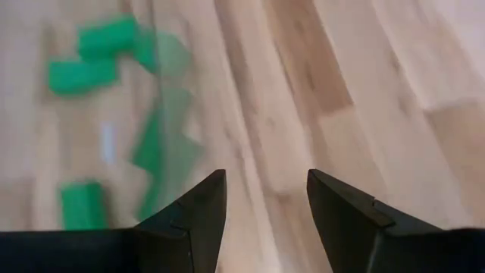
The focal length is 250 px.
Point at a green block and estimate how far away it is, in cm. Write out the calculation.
Position in the image: (81, 196)
Endpoints: (62, 209), (102, 203)
Apparent size = √((102 - 62)² + (209 - 203)²) = 40 px
True size ≈ 3.8 cm
Depth = focal length × true size / apparent size = 250 × 3.8 / 40 = 23.8 cm
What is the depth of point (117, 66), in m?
0.257
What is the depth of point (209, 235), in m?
0.075
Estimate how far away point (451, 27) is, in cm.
19.0
